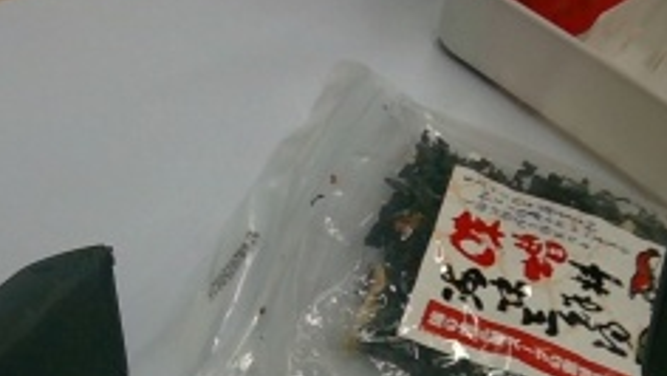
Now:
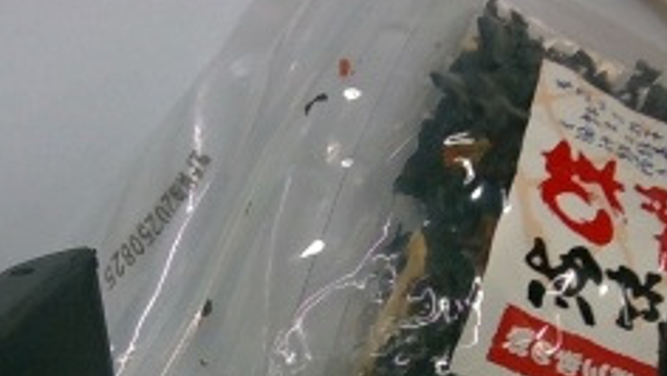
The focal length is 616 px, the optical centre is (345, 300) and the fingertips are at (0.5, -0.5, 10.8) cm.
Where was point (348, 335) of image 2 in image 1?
[340, 318]
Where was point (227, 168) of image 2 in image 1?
[268, 239]
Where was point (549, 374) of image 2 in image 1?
[455, 335]
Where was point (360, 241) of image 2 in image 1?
[344, 270]
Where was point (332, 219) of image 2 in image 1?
[328, 259]
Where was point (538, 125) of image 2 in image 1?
[450, 203]
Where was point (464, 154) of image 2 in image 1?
[406, 222]
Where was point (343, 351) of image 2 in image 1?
[337, 326]
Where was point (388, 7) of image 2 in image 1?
[359, 142]
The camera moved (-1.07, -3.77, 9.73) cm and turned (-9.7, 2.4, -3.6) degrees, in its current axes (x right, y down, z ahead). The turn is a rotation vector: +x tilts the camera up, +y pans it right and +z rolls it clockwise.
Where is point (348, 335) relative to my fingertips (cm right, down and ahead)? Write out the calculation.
In image 1: (340, 318)
Lens distortion: small
Corrected for the turn = (340, 318) rotated by (9.7, -2.4, 3.6) degrees = (316, 212)
Shift in y = 212 − 335 = -123 px
Pixels from centre = 212 − 300 = -88 px
Depth = (focal length × move down − pixels from centre × move ahead) / shift = (616 × (-3.77) − (-88) × 9.73) / (-123) = (-2322.32 − (-856.24)) / (-123) = -1466.08 / (-123) = 11.9 cm
Right of the camera = (x − centre x) × depth / focal length = (348 − 345) × 11.9 / 616 = 0.1 cm
Down from the camera = (y − centre y) × depth / focal length = (335 − 300) × 11.9 / 616 = 0.7 cm
Offset = (right, down, depth) − fingertips = (0.1, 0.7, 11.9) − (0.5, -0.5, 10.8) = (-0.4, 1.2, 1.1) cm
If I closed now, would that point be between the fingertips? maybe
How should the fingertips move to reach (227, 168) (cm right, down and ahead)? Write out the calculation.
In image 1: (268, 239)
Lens distortion: small
Corrected for the turn = (268, 239) rotated by (9.7, -2.4, 3.6) degrees = (246, 124)
Shift in y = 124 − 168 = -44 px
Pixels from centre = 124 − 300 = -176 px
Depth = (focal length × move down − pixels from centre × move ahead) / shift = (616 × (-3.77) − (-176) × 9.73) / (-44) = (-2322.32 − (-1712.48)) / (-44) = -609.84 / (-44) = 13.9 cm
Right of the camera = (x − centre x) × depth / focal length = (227 − 345) × 13.9 / 616 = -2.7 cm
Down from the camera = (y − centre y) × depth / focal length = (168 − 300) × 13.9 / 616 = -3.0 cm
Offset = (right, down, depth) − fingertips = (-2.7, -3.0, 13.9) − (0.5, -0.5, 10.8) = (-3.2, -2.5, 3.1) cm
If I closed now, would that point be between the fingertips? no
